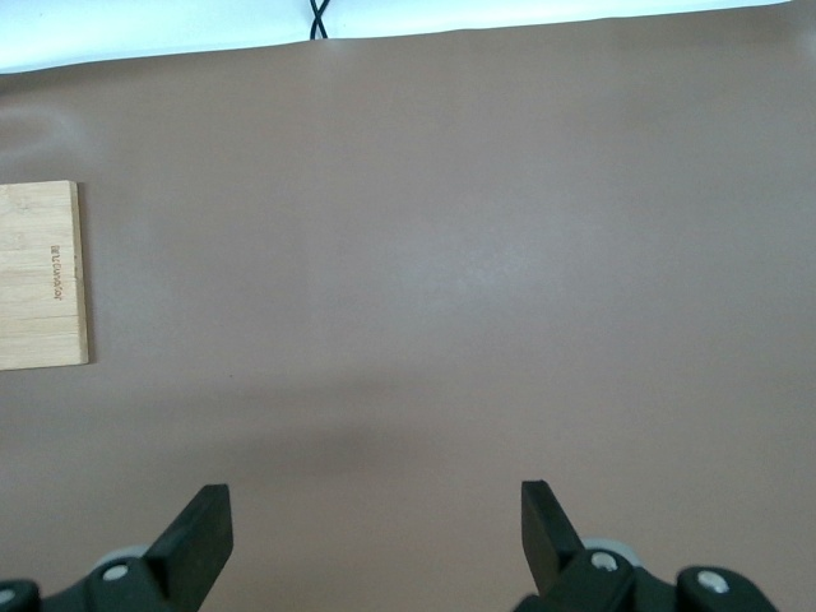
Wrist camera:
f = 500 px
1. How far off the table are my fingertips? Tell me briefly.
I'd estimate 0.475 m.
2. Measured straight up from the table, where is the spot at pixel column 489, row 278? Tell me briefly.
It's 0.000 m up.
